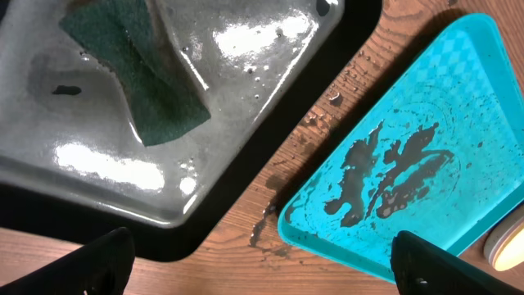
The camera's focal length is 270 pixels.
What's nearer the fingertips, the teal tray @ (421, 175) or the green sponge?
Go with the green sponge.
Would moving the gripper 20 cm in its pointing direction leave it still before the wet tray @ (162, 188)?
No
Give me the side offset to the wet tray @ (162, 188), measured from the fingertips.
Best guess: 9 cm to the left.
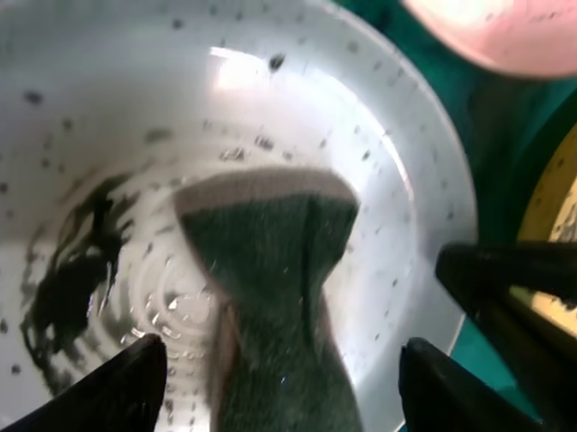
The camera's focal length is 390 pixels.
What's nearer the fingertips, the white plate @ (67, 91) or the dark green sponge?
Go with the dark green sponge.
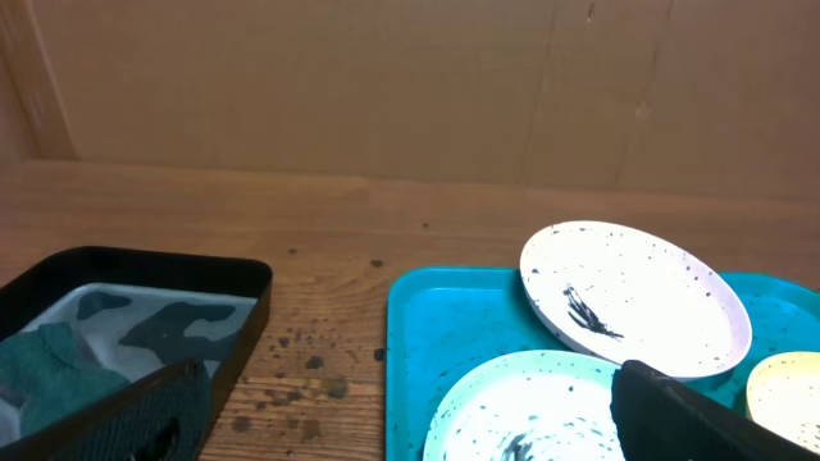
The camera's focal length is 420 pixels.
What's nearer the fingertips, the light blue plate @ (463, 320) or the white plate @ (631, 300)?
Go with the light blue plate.
